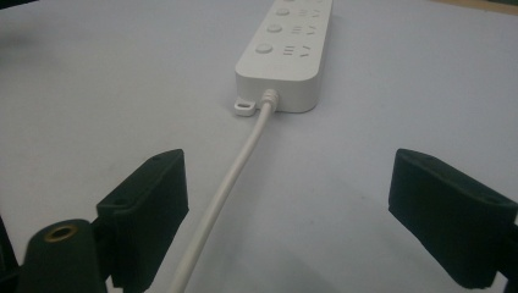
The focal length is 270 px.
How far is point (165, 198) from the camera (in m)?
0.079
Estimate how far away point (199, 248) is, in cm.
12.3
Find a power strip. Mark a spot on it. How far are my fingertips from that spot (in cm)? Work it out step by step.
Where the fingertips would meet: at (279, 161), depth ~ 11.2 cm
Power strip: at (279, 65), depth ~ 21.3 cm
Ahead = object depth - fingertip depth = 21.3 - 11.2 = 10.1 cm
Right of the fingertips ~ 0.8 cm
Down from the fingertips ~ -7.2 cm
Total distance = sqrt(ahead**2 + right**2 + down**2) = sqrt(10.1**2 + 0.8**2 + (-7.2)**2) = 12.4 cm
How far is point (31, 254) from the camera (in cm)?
5.3
